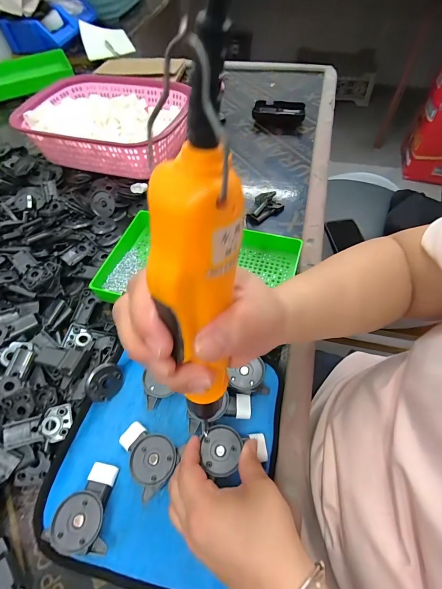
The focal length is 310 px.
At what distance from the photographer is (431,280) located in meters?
0.268

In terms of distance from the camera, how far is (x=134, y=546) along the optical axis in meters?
0.275

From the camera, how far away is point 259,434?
0.311 metres

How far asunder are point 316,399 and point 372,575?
0.199 metres

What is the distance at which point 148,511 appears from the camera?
0.962ft

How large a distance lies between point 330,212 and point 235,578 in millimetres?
698

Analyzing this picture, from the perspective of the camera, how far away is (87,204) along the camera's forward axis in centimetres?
51.5

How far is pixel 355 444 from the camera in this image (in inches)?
11.21

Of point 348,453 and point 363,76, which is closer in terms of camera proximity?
point 348,453

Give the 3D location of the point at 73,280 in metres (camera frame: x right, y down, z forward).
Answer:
(-0.206, -0.020, 0.431)

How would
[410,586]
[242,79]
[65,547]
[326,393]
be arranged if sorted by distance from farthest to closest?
1. [242,79]
2. [326,393]
3. [65,547]
4. [410,586]

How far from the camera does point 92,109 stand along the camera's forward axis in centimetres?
58.8

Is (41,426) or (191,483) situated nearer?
(191,483)

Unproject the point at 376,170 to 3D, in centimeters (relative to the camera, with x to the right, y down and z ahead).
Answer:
(82.8, -65.8, 160.0)

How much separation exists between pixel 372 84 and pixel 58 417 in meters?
2.317

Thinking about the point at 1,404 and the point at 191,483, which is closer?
the point at 191,483

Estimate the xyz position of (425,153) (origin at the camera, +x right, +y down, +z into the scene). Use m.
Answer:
(0.963, -0.665, 1.412)

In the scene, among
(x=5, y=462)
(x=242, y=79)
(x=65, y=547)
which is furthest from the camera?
(x=242, y=79)

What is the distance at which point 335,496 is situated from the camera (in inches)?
11.43

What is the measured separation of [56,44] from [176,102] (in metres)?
0.553

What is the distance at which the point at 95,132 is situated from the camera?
57.0 cm

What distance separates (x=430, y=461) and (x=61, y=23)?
124.6 cm

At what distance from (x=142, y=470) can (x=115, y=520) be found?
0.053m
